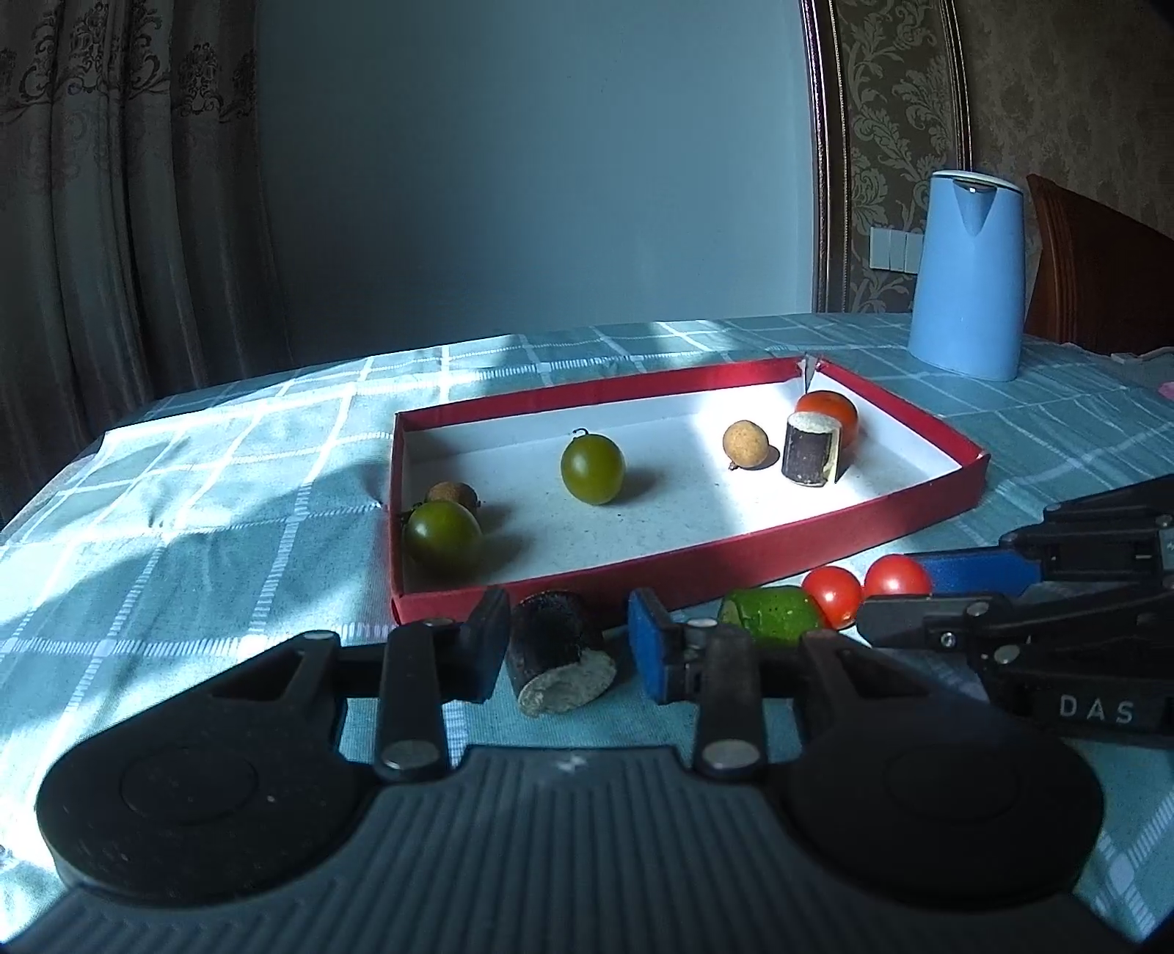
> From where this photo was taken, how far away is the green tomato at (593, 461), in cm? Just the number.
27.1
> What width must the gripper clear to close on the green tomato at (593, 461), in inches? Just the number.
1.3
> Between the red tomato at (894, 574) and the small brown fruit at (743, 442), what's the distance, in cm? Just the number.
15.1
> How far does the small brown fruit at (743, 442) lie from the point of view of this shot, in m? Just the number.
0.303
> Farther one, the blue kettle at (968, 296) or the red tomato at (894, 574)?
blue kettle
